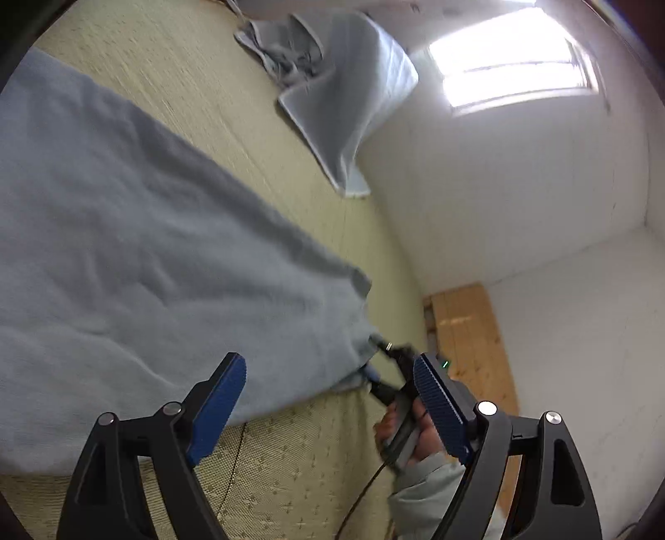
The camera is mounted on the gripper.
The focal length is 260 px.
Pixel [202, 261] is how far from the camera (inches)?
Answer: About 9.6 in
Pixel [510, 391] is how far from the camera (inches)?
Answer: About 41.6 in
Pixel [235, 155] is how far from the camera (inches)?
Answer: About 14.3 in
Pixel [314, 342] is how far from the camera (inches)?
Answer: About 14.4 in
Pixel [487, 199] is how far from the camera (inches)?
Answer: About 48.9 in
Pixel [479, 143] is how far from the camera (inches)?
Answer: About 41.3 in
